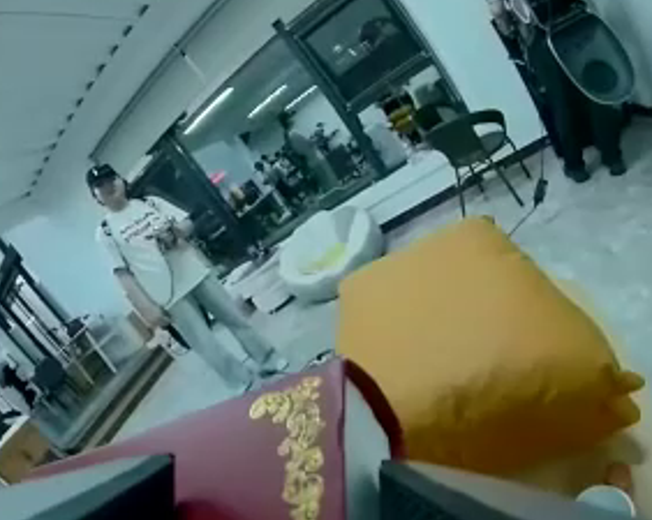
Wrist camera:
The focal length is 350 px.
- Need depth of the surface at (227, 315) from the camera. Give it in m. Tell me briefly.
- Maybe 2.07 meters.
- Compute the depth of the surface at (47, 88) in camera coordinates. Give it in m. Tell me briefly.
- Maybe 2.36 meters.
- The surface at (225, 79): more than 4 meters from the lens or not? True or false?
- false
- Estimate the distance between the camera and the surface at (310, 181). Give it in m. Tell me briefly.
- Approximately 3.45 meters.
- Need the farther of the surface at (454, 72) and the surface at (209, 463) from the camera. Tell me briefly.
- I'd go with the surface at (454, 72).
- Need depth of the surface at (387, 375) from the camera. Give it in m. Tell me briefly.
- It's about 0.44 meters away.
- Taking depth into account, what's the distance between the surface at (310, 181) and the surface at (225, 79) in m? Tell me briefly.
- Approximately 1.27 meters.
